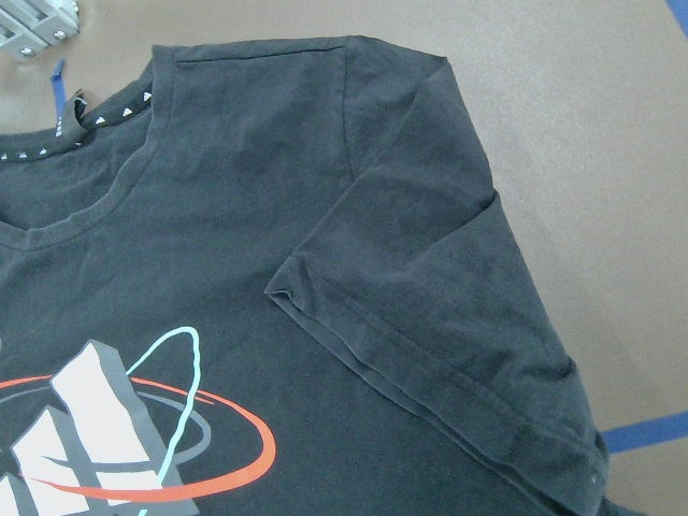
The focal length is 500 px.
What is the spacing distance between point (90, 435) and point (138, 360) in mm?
53

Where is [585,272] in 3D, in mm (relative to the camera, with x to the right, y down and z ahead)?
(117, 8, 242)

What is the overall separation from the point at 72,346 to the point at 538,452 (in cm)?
28.1

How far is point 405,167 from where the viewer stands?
0.883 feet

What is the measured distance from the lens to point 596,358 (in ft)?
0.757

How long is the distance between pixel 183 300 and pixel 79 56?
232 mm

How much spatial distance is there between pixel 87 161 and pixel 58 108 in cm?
6.5

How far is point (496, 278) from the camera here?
0.758 feet

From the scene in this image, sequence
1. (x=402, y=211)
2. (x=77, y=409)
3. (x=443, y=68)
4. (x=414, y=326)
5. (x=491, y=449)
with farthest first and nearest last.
(x=77, y=409) → (x=443, y=68) → (x=402, y=211) → (x=414, y=326) → (x=491, y=449)

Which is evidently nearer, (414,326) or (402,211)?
(414,326)

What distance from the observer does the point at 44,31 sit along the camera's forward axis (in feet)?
1.260

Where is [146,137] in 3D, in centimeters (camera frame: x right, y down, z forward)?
(-13.7, -8.3, 34.4)

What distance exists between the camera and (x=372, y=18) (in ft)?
1.048

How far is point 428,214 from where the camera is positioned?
0.844 ft

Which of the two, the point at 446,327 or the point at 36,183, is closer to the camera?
the point at 446,327

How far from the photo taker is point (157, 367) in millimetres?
298

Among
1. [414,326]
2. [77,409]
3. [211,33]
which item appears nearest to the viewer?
[414,326]

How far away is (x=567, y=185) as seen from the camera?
0.255m

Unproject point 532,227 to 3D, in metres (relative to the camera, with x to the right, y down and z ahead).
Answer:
(0.096, -0.015, 0.256)

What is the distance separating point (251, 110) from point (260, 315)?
0.445 ft

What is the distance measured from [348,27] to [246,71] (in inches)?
2.88

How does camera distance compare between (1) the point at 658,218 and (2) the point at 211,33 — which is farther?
(2) the point at 211,33

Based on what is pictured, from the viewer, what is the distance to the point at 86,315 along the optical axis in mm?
322
